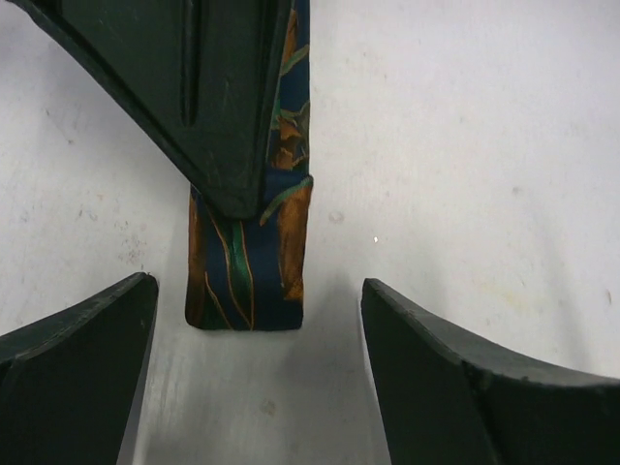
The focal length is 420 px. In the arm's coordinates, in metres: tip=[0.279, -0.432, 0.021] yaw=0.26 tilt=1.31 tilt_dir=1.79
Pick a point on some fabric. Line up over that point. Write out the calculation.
Fabric: pixel (245, 285)
Going straight down, the gripper lands at: (255, 285)
Error right in the picture ≈ -0.004 m
Error up in the picture ≈ -0.003 m
Picture right, in the arm's axes = (cos(yaw), sin(yaw)) = (cos(0.26), sin(0.26)) = (0.966, 0.257)
Picture up, in the arm's axes = (-sin(yaw), cos(yaw)) = (-0.257, 0.966)
Move = error right × picture right + error up × picture up = -0.004 × (0.966, 0.257) + (-0.003) × (-0.257, 0.966) = (-0.003, -0.004) m
Goal = tip + move = (0.279, -0.432) + (-0.003, -0.004) = (0.276, -0.436) m
Distance to move = √((-0.003)² + (-0.004)²) = 0.005 m
Lined up already (within 0.02 m)? 0.005 < 0.02, so yes
